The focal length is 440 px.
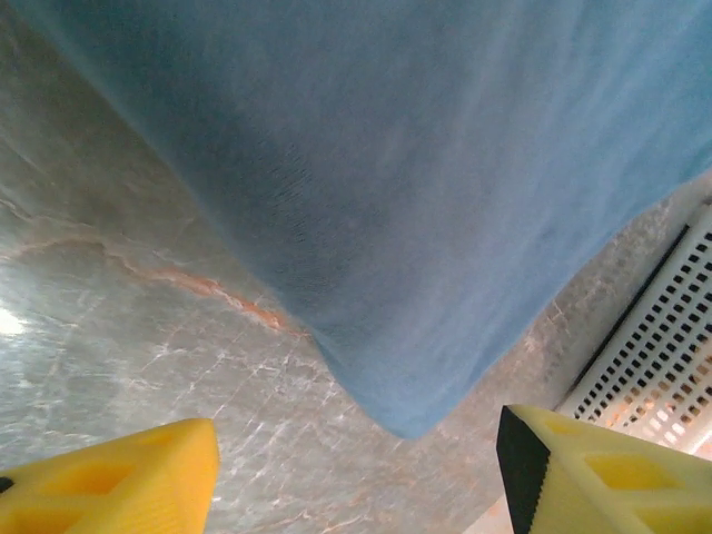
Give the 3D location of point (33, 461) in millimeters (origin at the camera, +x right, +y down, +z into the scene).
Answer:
(-95, 58, 130)

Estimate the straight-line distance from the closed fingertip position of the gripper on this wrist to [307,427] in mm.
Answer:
122

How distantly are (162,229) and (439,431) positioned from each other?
25.6 cm

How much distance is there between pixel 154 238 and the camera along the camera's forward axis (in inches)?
4.52

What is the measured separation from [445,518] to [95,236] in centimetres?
47.2

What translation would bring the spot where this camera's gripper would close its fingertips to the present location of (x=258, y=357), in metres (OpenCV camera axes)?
(-0.035, -0.002, 0.068)

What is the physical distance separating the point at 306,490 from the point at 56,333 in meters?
0.174

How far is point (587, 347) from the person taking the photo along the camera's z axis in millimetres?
411

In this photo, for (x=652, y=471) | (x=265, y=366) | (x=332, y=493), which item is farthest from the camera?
(x=332, y=493)

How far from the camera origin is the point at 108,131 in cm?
9.6

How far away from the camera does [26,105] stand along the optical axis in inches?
3.36

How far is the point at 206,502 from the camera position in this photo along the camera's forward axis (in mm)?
89

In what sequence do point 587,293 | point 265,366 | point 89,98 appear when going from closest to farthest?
1. point 89,98
2. point 265,366
3. point 587,293

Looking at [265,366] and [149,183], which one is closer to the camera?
[149,183]

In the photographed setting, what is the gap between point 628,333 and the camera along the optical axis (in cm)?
40.8

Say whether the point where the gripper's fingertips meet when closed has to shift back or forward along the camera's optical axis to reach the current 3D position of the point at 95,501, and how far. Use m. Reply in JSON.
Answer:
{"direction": "back", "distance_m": 0.033}

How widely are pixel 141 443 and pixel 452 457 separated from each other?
32.8 centimetres

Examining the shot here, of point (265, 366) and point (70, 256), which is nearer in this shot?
point (70, 256)

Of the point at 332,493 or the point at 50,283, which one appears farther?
the point at 332,493

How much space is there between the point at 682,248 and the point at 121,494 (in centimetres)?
45.1

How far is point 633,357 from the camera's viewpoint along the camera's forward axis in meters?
0.400

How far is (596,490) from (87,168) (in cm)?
11.3

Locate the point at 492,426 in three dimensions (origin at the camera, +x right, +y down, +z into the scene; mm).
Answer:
(122, 136, 373)

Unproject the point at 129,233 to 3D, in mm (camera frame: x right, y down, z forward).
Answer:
(-56, -9, 110)

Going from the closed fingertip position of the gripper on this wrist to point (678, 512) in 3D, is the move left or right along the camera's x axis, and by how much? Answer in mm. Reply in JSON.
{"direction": "right", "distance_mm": 42}

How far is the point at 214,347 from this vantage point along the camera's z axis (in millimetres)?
147

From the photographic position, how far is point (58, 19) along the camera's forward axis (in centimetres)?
7.7
